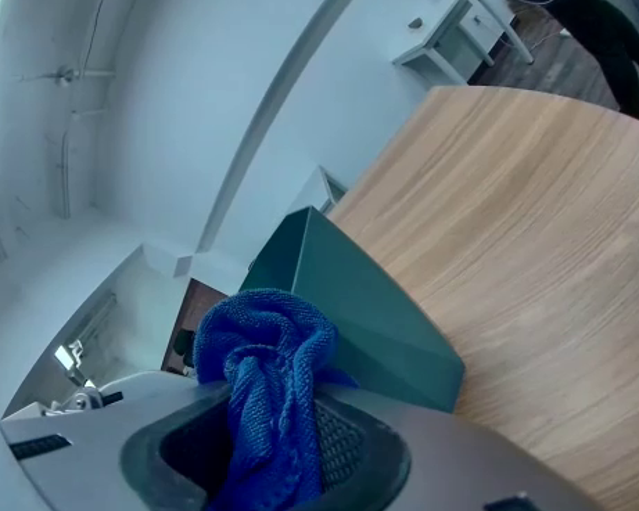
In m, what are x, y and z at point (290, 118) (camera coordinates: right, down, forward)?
(-0.217, -1.288, 1.804)

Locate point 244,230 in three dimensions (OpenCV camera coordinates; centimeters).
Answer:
(-89.3, -31.6, 242.9)

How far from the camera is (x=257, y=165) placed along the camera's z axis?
79.77 inches

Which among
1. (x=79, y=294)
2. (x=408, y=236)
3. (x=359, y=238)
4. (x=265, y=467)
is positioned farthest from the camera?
(x=79, y=294)

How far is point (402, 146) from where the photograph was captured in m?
0.734

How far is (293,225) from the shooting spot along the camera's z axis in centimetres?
23.5

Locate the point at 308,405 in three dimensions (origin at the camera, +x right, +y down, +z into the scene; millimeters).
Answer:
(-2, 59, 72)

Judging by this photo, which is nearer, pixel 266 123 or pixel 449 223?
pixel 449 223

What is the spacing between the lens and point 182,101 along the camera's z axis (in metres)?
1.490

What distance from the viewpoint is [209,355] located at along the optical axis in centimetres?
8.5

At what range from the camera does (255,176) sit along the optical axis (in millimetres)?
2088

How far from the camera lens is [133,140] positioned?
157.0 centimetres

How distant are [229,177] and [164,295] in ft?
7.822

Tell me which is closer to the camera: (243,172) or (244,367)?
(244,367)

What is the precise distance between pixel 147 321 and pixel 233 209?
3278 millimetres

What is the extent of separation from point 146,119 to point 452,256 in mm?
2642

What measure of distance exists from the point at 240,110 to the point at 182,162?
0.817 m

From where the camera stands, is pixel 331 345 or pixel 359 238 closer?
pixel 331 345

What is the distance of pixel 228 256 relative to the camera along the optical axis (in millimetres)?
2644

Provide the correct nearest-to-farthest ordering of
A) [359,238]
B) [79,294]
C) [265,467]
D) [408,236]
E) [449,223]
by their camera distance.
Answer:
[265,467] → [449,223] → [408,236] → [359,238] → [79,294]

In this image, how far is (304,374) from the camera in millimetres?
77

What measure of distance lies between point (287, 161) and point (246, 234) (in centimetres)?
100.8

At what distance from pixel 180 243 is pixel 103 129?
171.9cm
